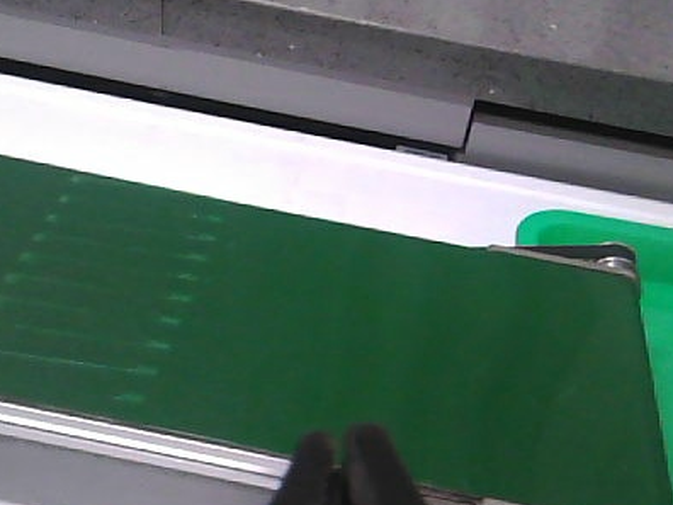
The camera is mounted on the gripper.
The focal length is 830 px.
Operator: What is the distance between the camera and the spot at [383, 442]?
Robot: 10.5 centimetres, roughly.
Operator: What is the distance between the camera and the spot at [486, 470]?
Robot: 32.0 centimetres, roughly.
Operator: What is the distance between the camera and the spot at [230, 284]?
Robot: 38.0 centimetres, roughly.
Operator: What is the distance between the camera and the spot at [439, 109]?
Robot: 58.4 centimetres, roughly.
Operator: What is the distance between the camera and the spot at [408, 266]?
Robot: 40.5 centimetres, roughly.
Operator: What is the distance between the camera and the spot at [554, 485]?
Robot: 31.8 centimetres, roughly.
